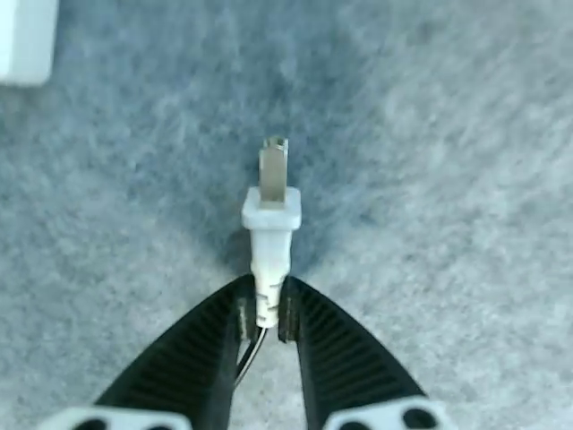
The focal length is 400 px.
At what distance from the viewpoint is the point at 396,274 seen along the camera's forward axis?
13.3cm

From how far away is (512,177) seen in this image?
127mm

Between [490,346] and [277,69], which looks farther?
[490,346]

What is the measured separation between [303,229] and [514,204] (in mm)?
68

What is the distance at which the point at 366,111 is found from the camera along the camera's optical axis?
0.388 feet

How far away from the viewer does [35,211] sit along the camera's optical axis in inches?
4.69

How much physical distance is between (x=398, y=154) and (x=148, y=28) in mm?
78

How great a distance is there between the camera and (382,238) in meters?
0.129

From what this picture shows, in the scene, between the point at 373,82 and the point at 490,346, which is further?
the point at 490,346

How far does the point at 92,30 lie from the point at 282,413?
0.134 metres

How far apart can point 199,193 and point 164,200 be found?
0.41 inches

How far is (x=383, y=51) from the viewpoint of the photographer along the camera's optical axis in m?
0.114

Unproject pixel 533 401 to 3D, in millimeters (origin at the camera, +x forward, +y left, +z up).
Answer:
(152, -89, -70)

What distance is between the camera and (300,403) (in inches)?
5.63

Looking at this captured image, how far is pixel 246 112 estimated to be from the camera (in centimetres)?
11.6

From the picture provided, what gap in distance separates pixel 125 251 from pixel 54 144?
36 millimetres

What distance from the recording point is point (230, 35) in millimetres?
110

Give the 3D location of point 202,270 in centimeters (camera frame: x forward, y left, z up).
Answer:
(12.7, 2.9, -1.7)

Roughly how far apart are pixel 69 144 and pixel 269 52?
0.062 m

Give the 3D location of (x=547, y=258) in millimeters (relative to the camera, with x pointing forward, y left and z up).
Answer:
(136, -84, -14)
